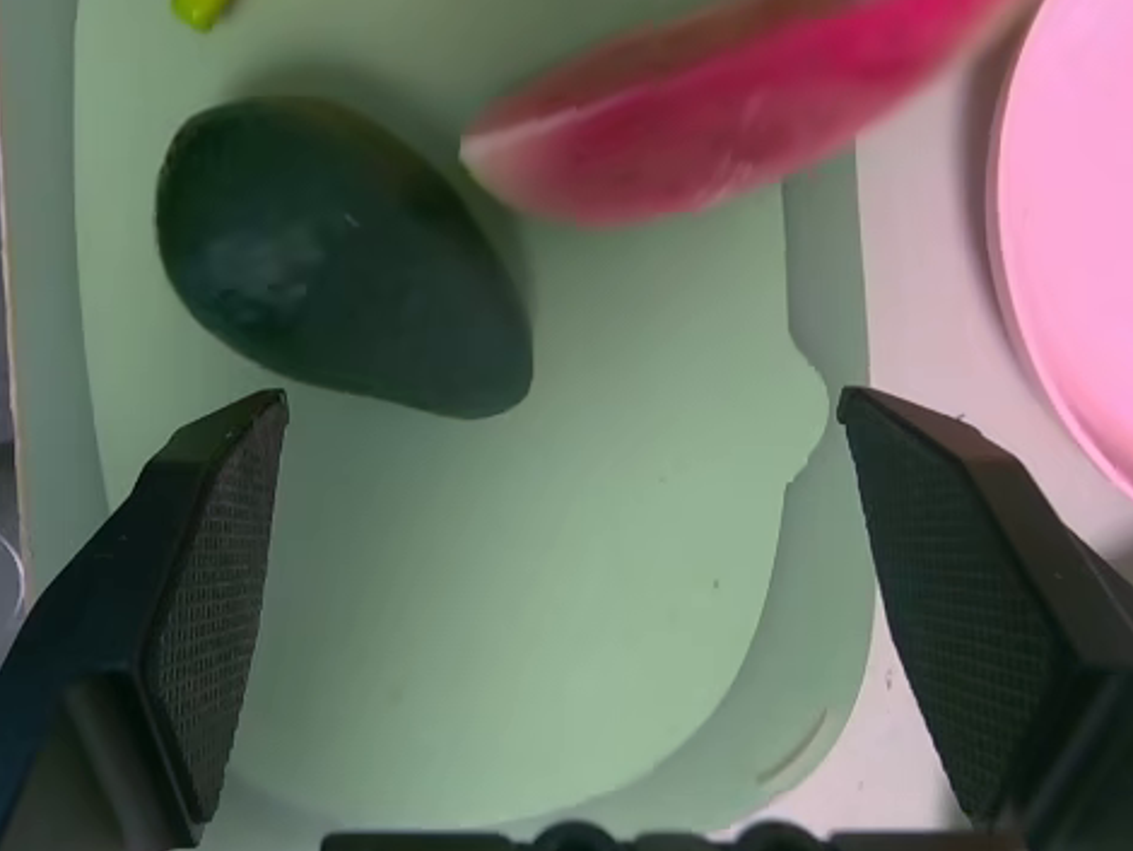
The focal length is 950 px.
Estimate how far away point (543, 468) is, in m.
0.243
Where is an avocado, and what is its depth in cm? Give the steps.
Position in the image: (314, 239)
Edges: (158, 202), (516, 292)
Size in pixels = sqrt((516 - 158)^2 + (292 - 202)^2) = 369 px
Physical size ≈ 8.1 cm
Distance = focal length * physical size / size in pixels = 950 * 8.1 / 369 = 20.9 cm
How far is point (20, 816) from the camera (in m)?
0.068
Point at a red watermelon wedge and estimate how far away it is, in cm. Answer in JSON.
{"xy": [673, 119], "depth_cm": 18.9}
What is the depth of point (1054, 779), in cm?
8.2
